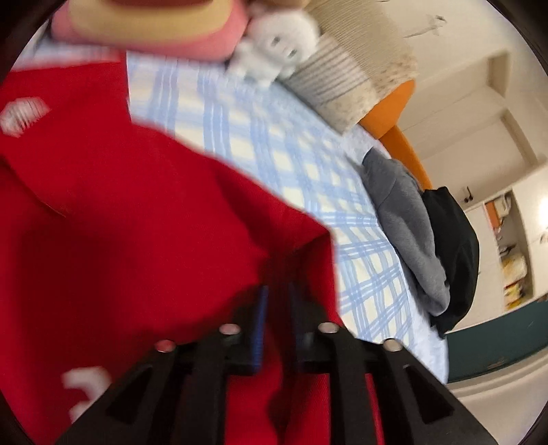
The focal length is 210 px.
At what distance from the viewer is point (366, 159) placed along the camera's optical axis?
0.423 meters

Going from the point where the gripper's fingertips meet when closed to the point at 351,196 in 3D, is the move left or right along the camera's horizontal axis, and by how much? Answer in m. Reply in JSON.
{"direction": "right", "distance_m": 0.131}

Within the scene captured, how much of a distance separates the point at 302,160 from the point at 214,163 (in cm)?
17.2

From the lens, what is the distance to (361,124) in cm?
67.7

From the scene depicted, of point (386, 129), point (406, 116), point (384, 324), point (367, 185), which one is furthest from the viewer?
point (406, 116)

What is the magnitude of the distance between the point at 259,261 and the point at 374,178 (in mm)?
377

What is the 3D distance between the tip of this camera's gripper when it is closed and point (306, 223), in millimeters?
52

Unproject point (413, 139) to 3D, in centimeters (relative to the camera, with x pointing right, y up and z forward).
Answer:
(143.7, 101.3, 170.7)

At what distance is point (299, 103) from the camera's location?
408mm

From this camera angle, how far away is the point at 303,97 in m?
0.415

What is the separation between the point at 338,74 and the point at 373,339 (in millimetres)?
476

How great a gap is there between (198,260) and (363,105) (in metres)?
0.524

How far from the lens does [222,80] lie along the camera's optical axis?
24.5cm

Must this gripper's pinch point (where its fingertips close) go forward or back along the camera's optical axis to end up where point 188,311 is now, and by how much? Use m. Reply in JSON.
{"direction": "back", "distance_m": 0.039}

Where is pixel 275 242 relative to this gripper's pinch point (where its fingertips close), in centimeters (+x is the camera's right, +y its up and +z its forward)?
(0.0, 3.1, 1.1)

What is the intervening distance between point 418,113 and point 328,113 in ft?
5.791

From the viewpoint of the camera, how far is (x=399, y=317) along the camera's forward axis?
0.907 ft

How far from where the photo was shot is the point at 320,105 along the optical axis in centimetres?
42.4

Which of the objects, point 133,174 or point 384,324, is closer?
point 133,174

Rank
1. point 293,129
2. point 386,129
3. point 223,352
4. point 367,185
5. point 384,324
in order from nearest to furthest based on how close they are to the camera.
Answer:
point 223,352, point 384,324, point 293,129, point 367,185, point 386,129

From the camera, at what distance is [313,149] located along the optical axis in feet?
1.071

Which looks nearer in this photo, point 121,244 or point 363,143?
point 121,244

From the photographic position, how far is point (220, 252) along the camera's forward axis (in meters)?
0.118

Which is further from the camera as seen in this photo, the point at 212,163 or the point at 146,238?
the point at 212,163

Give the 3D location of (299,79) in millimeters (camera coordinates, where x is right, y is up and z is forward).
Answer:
(50, 338, 363)

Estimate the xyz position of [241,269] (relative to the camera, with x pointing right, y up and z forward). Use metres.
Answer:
(-0.020, -0.019, 0.121)

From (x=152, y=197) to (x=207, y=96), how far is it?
0.589 feet
